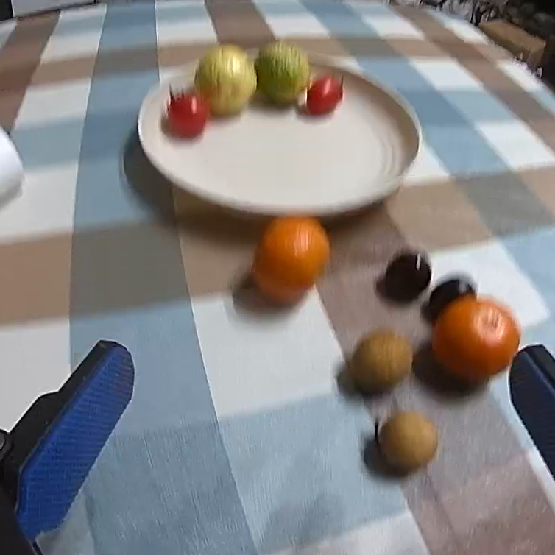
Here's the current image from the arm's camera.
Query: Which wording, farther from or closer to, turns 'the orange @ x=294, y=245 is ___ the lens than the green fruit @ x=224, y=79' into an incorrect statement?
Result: farther from
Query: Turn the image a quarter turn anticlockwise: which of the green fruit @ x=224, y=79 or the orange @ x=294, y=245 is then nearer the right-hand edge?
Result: the orange
